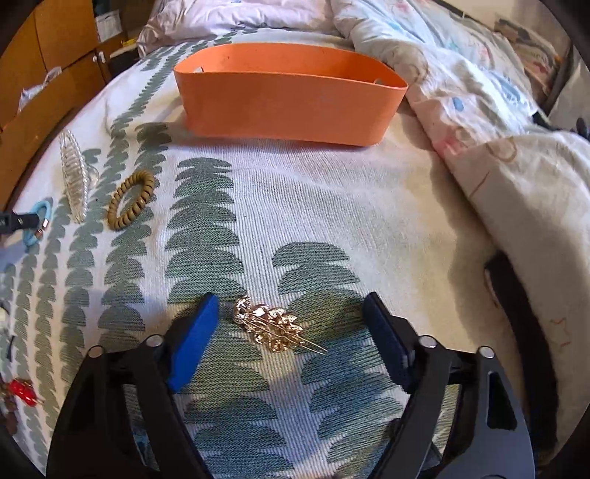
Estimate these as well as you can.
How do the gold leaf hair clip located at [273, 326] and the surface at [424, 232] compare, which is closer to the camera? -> The gold leaf hair clip located at [273, 326].
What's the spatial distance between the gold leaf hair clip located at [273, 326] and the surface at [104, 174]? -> 250 mm.
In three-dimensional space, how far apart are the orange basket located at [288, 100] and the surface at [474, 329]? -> 221 mm.
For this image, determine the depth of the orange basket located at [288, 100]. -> 145 mm.
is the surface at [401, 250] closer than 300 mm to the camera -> Yes.
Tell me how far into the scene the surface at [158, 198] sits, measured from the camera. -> 154 mm.
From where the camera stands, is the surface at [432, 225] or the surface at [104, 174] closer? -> The surface at [432, 225].
